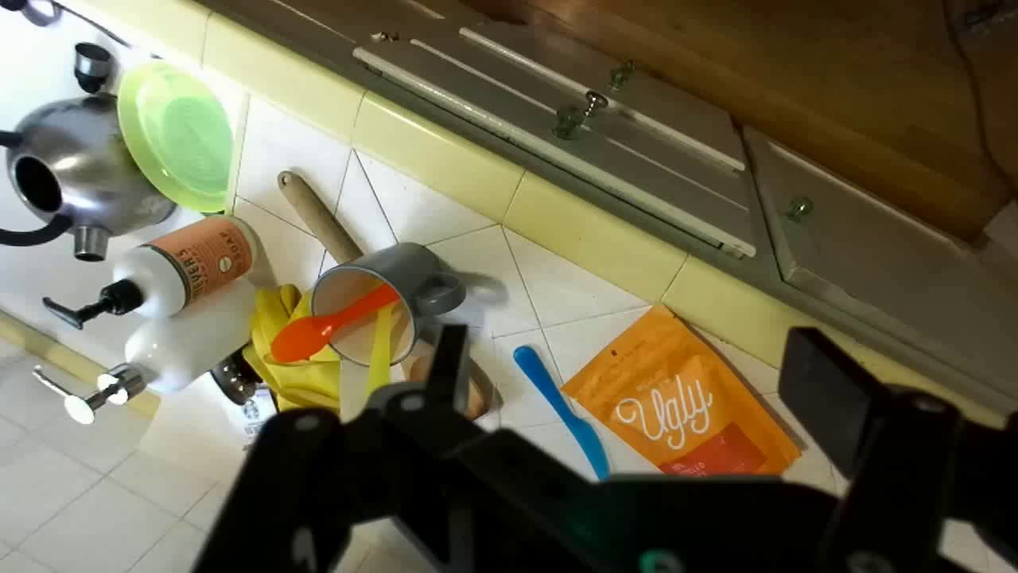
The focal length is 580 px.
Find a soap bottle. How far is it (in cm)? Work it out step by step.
Location: (171, 271)
Endpoints: (68, 323), (252, 231)
Span in the image = √((252 - 68)² + (323 - 231)²) = 206 px
Real span ≈ 17.7 cm
Depth = focal length × real span / span in the image = 580 × 17.7 / 206 = 49.8 cm
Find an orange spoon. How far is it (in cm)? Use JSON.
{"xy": [302, 339], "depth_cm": 48.7}
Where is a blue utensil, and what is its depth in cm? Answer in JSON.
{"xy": [525, 356], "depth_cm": 56.4}
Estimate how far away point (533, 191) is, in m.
0.494
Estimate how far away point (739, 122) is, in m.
1.272
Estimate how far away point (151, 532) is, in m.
0.684
